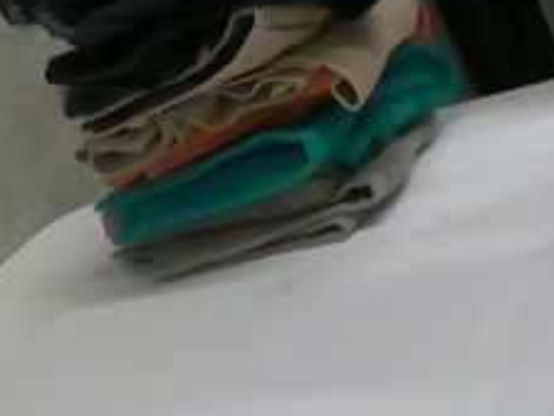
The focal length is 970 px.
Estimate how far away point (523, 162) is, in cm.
58.1
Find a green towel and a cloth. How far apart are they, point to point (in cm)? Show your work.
Green towel: pixel (258, 167), depth ≈ 59.5 cm
Cloth: pixel (327, 204), depth ≈ 60.0 cm
Difference in the image plane ≈ 4.9 cm
Depth difference = 60.0 - 59.5 = 0.5 cm
Distance = sqrt(difference in the image plane^2 + depth difference^2) = sqrt(4.9^2 + 0.5^2) = 4.9 cm
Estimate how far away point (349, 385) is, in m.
0.452
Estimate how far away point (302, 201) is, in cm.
59.6
